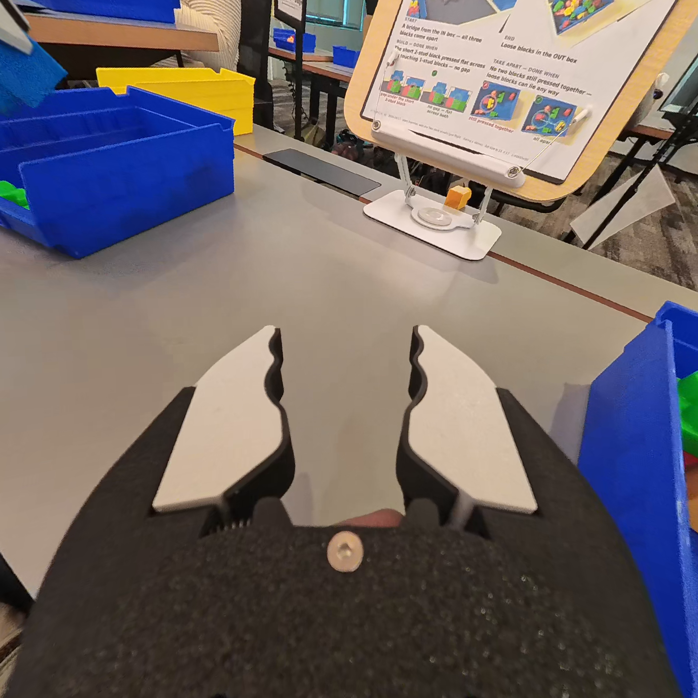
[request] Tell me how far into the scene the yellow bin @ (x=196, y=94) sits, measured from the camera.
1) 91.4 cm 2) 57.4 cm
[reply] 2) 57.4 cm
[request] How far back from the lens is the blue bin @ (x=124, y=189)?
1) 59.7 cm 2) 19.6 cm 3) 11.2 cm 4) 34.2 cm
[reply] 4) 34.2 cm
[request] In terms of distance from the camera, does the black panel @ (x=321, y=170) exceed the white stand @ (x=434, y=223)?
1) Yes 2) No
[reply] 1) Yes
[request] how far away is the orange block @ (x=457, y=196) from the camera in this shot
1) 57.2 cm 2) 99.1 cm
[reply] 1) 57.2 cm
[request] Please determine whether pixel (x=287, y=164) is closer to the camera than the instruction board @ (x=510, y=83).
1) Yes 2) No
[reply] 2) No
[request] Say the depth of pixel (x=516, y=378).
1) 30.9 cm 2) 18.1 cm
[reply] 1) 30.9 cm
